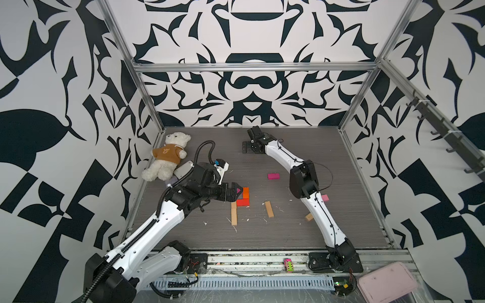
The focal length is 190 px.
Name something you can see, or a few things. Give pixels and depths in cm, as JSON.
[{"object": "red block", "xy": [244, 202], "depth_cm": 91.3}, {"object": "magenta block", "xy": [271, 176], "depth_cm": 100.0}, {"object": "white teddy bear brown shirt", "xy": [167, 156], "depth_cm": 99.6}]
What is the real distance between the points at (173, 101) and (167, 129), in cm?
20.0
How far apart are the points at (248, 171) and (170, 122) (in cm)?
60.7
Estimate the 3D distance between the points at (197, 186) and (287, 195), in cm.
52.1
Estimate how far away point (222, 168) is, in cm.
69.8
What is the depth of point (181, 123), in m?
1.236
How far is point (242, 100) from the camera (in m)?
1.126
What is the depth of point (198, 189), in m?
0.581
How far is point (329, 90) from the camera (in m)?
1.077
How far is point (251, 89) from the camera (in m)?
1.072
